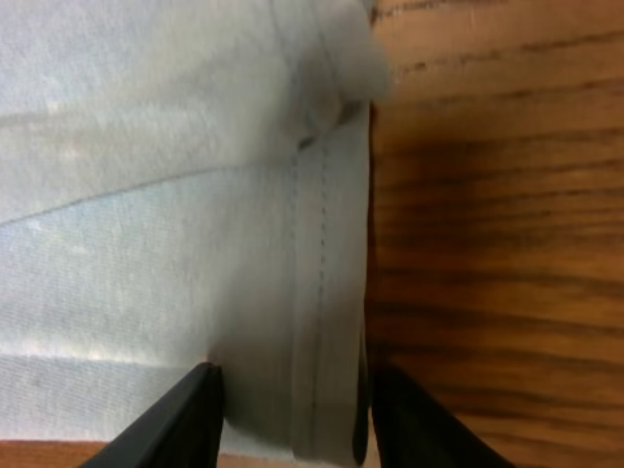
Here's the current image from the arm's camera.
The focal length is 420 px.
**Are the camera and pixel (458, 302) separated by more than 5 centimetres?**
yes

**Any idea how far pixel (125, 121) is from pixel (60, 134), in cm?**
1.6

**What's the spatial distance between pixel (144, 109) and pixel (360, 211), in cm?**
5.0

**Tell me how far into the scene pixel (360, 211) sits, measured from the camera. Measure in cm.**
8.7

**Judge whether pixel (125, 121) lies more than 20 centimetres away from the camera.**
no

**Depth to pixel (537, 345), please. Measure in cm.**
8.9

